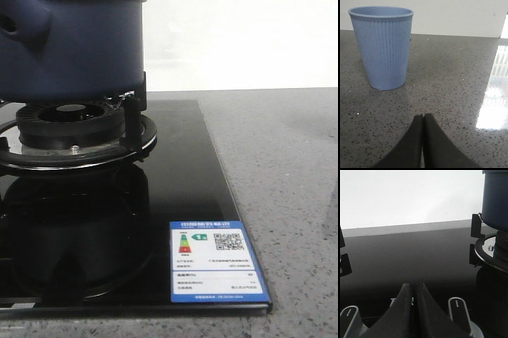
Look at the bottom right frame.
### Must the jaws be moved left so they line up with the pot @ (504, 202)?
no

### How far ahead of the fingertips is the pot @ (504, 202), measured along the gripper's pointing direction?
Approximately 143 mm.

